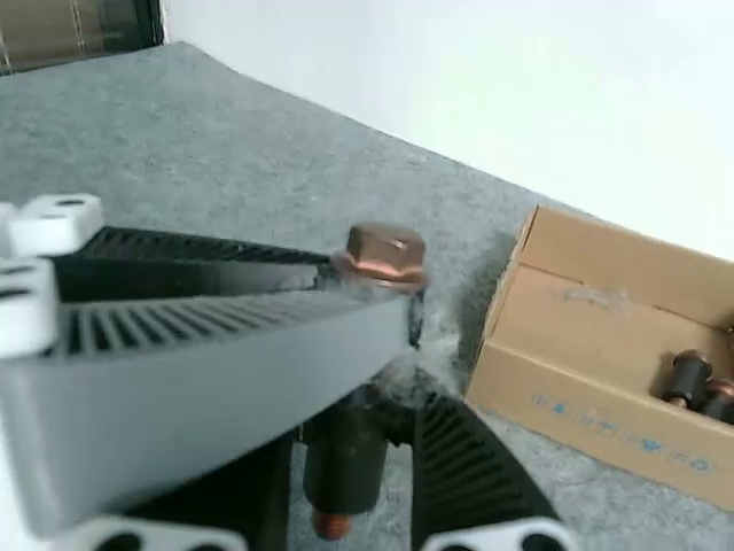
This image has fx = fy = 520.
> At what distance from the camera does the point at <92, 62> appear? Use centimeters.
65.7 cm.
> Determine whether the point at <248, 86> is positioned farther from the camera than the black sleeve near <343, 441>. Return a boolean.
True
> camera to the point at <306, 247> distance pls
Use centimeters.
39.5 cm.
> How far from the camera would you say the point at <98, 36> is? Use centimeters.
74.1 cm.
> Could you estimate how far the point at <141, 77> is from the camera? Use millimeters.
634 mm.
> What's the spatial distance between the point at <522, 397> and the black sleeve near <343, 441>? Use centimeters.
17.6 cm.
